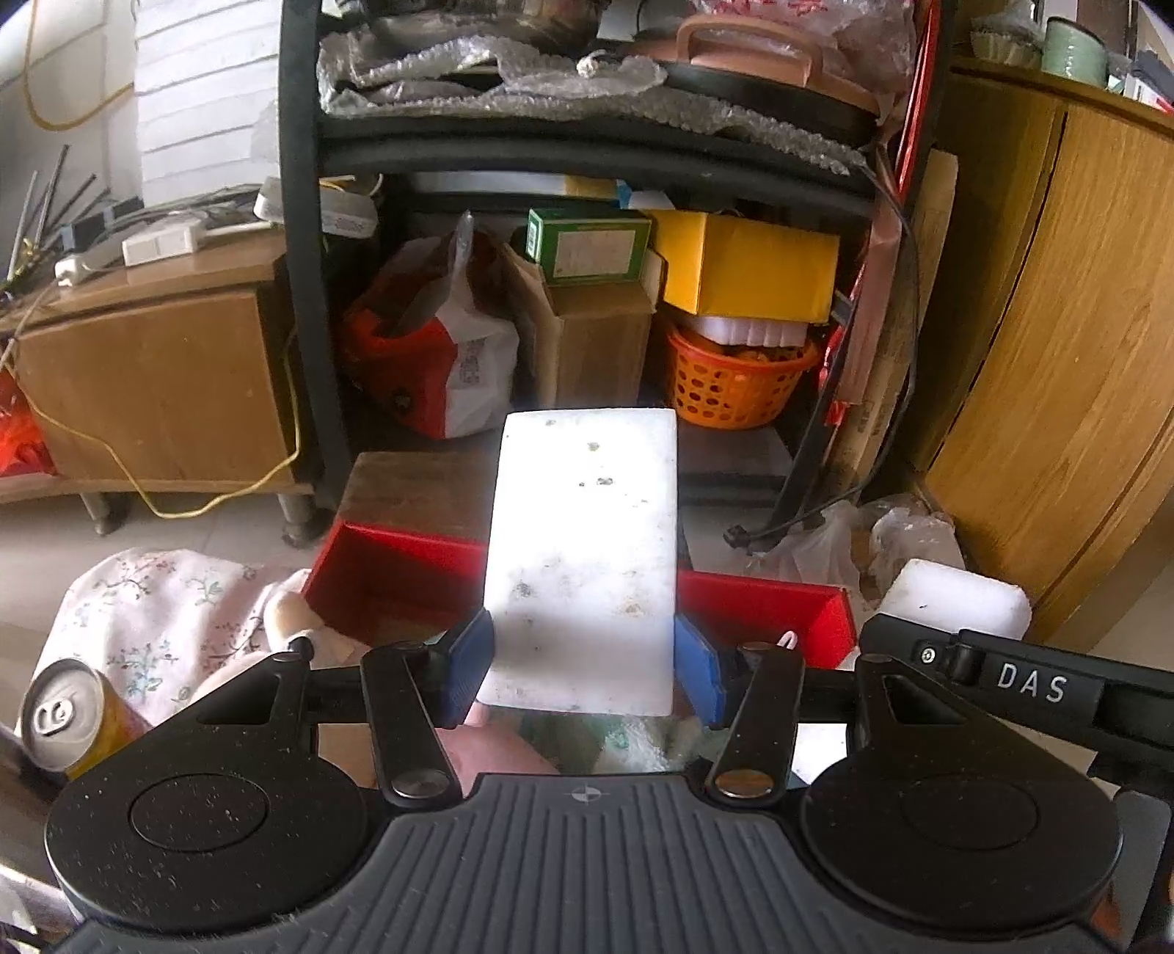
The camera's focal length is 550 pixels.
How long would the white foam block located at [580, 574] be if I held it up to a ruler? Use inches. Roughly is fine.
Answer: 4 inches
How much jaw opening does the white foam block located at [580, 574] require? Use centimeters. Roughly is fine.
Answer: 5 centimeters
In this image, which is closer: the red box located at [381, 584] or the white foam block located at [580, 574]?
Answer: The white foam block
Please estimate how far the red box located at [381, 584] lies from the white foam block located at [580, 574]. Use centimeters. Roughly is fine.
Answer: 19 centimeters
